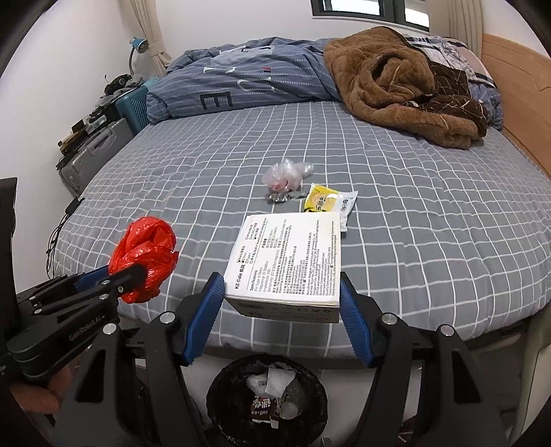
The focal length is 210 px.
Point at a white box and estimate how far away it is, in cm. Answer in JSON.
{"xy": [284, 266], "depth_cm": 12.3}
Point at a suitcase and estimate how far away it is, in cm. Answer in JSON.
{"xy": [119, 134], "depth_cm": 80.5}
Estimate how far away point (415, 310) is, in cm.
22.5
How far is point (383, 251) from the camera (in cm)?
28.4
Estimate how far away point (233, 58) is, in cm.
77.9
